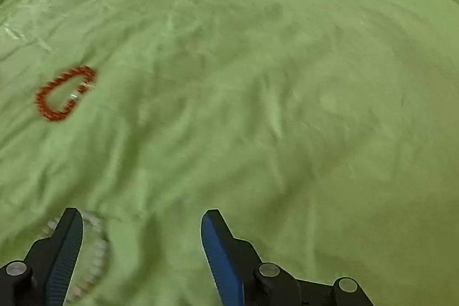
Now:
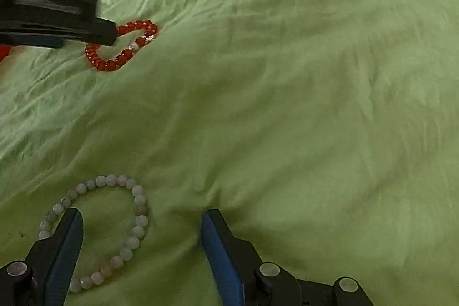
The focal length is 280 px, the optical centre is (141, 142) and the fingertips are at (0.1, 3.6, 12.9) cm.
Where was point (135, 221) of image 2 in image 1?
[98, 246]
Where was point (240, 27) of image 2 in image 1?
[166, 66]
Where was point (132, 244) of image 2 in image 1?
[99, 264]
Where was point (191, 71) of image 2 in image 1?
[126, 115]
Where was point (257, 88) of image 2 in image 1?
[181, 123]
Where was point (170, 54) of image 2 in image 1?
[108, 99]
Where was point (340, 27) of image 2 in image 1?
[257, 49]
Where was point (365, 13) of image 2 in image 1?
[282, 31]
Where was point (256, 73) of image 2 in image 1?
[181, 109]
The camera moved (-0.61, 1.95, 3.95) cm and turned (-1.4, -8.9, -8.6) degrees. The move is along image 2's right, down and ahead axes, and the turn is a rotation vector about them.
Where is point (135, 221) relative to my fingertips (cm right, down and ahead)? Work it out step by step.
In image 1: (98, 246)
Lens distortion: too large to triangulate
Depth ~ 12.2 cm
Right of the camera ~ -0.2 cm
Down from the camera ~ 3.6 cm
From the fingertips = (right, down, depth) - fingertips = (-0.2, 3.6, 12.2) - (0.1, 3.6, 12.9) = (-0.3, 0.0, -0.7) cm
If I closed now, would that point be between the fingertips? yes
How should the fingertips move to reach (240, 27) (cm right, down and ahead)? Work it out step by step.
In image 1: (166, 66)
Lens distortion: too large to triangulate
Depth ~ 17.5 cm
Right of the camera ~ 7.0 cm
Down from the camera ~ -8.1 cm
From the fingertips = (right, down, depth) - fingertips = (7.0, -8.1, 17.5) - (0.1, 3.6, 12.9) = (6.9, -11.7, 4.6) cm
If I closed now, would that point be between the fingertips? no
